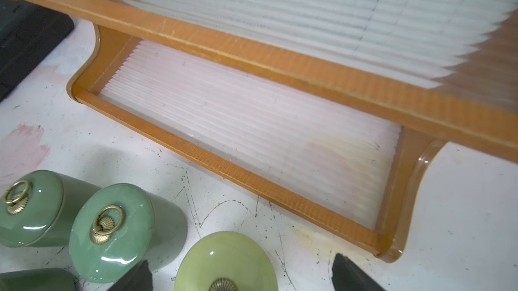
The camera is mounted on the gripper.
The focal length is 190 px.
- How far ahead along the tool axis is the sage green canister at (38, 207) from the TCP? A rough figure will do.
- 3 in.
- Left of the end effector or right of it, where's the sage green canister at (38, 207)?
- Left.
